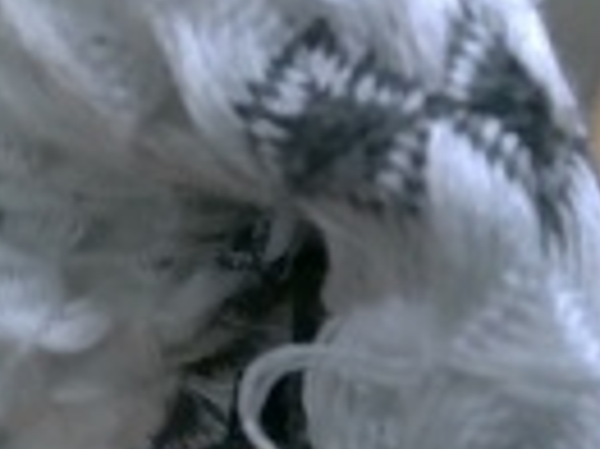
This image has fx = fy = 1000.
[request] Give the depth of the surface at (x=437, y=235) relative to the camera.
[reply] About 2.2 in
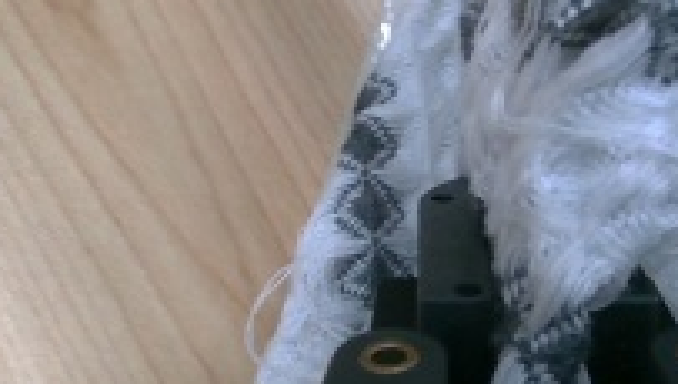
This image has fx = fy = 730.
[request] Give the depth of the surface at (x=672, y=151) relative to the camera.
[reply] About 3.0 in
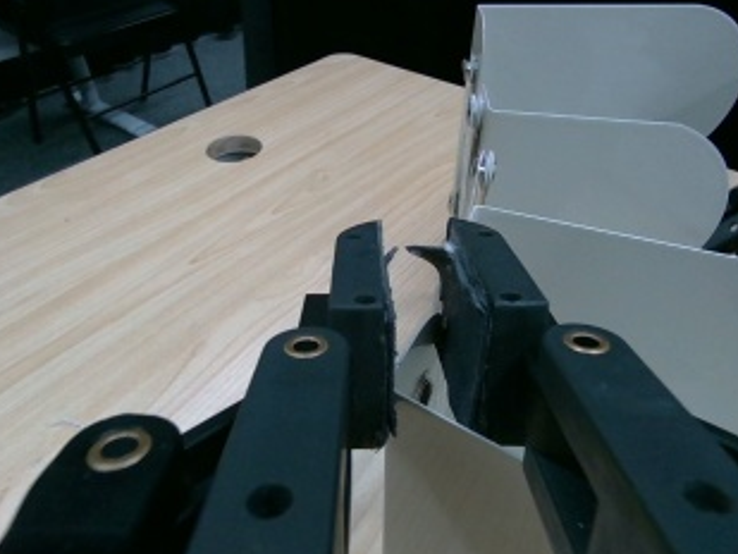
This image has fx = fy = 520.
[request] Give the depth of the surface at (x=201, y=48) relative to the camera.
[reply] About 92.3 in
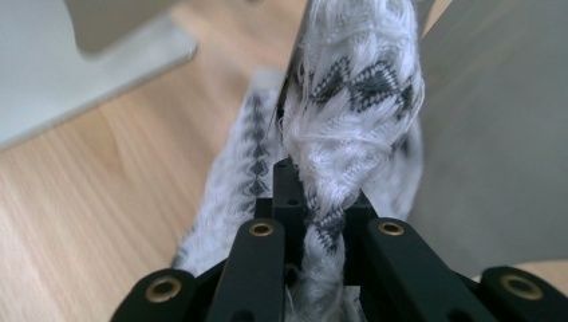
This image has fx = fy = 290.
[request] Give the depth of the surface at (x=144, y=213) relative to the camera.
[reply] About 4.7 in
